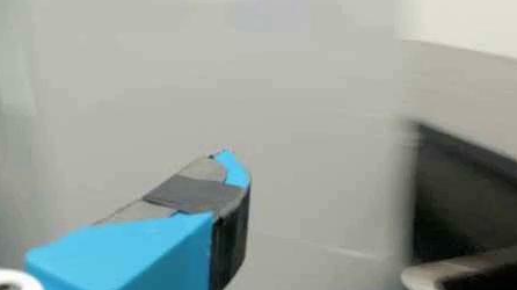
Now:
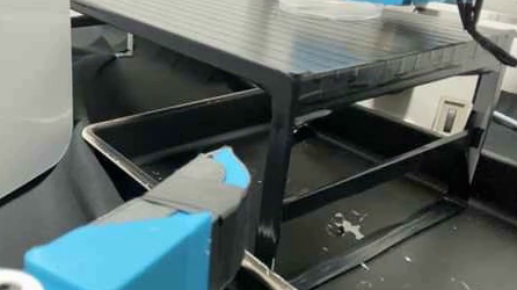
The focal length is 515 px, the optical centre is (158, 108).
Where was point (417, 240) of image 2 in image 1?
out of view
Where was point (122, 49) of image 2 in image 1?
hidden
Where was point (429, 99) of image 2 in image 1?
out of view
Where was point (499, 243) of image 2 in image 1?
out of view
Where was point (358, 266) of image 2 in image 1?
out of view
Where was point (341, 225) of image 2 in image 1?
out of view
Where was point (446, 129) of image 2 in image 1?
out of view
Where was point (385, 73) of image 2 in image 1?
out of view
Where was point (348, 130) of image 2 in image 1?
out of view
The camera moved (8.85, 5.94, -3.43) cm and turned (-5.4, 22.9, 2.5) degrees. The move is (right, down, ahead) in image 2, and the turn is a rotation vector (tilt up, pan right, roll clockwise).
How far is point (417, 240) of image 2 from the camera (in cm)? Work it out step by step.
In image 1: out of view, so can't triangulate
Estimated depth ≈ 38.9 cm
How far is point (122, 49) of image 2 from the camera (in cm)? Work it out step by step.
In image 1: hidden, so can't triangulate
Estimated depth ≈ 84.5 cm
